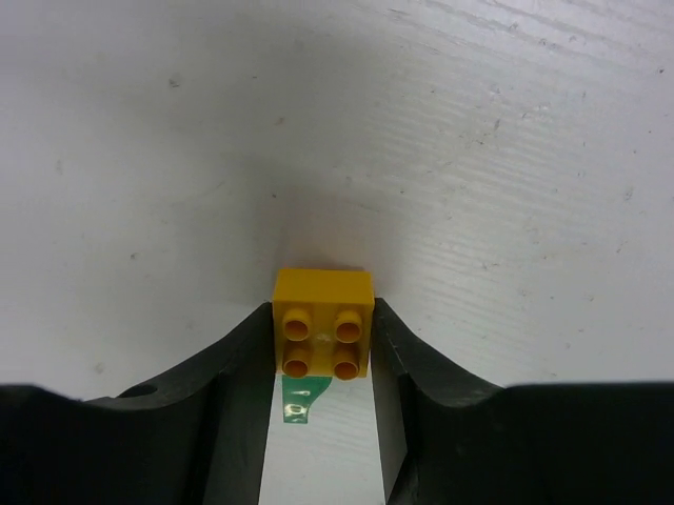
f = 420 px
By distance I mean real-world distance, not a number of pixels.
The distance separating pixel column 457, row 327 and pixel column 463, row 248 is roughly 0.033 meters.
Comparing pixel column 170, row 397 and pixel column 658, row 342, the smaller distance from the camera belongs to pixel column 170, row 397.
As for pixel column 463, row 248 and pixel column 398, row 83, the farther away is pixel column 463, row 248.
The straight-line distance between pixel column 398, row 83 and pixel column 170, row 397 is 0.099 meters.
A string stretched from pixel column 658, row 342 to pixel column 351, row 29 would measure 0.159 meters.
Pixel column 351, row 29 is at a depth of 0.112 meters.
